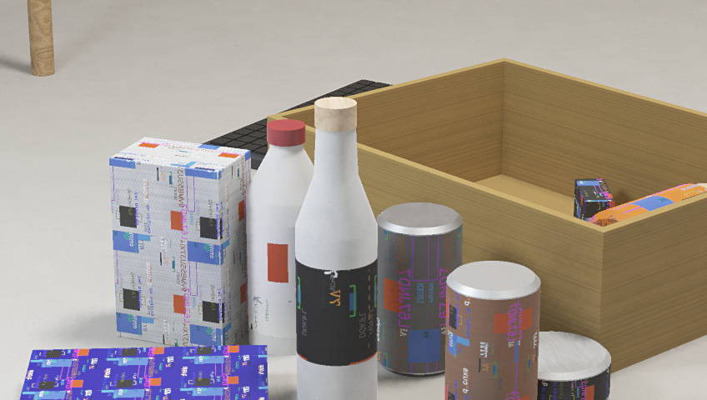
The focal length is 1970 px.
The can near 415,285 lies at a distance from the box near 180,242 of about 0.2 m.
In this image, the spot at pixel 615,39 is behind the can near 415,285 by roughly 1.0 m.
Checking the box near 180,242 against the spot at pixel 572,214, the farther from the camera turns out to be the spot at pixel 572,214.
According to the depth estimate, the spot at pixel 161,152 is 1.5 m from the camera.
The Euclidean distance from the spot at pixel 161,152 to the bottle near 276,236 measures 0.1 m.
